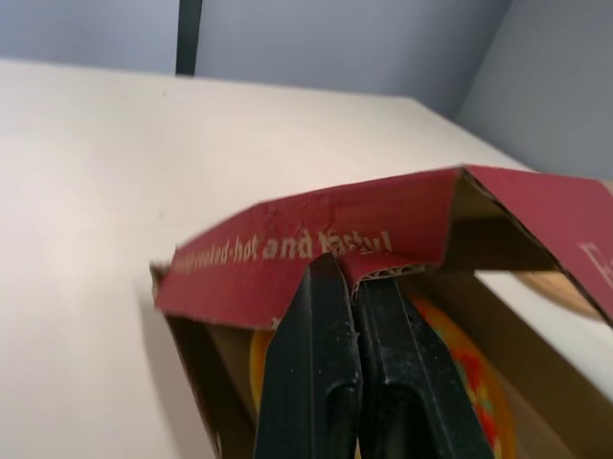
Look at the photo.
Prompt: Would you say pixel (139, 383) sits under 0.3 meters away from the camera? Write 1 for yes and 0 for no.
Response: 1

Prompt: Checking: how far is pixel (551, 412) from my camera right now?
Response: Maybe 250 millimeters.

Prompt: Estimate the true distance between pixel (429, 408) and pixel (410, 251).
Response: Best guess: 37 millimeters.

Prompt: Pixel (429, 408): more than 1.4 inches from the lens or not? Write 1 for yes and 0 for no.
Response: 1

